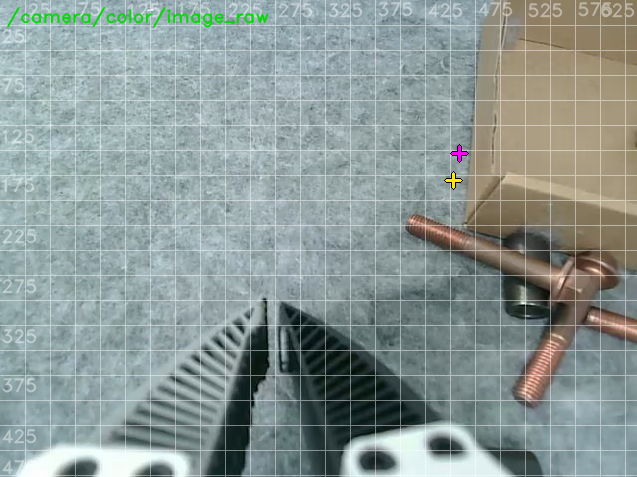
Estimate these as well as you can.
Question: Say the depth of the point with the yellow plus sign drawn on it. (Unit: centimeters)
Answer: 22.2

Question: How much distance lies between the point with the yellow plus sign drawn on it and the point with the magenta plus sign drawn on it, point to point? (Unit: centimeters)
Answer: 1.7

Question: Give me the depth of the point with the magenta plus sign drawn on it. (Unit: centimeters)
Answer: 22.9

